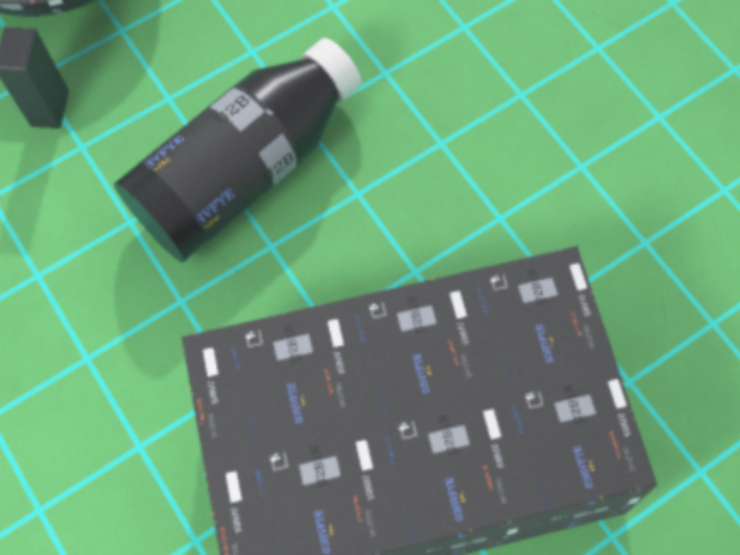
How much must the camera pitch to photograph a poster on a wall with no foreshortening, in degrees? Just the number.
68
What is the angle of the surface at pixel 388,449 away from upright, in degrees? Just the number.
90
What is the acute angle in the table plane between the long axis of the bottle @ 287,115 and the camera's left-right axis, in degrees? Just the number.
44
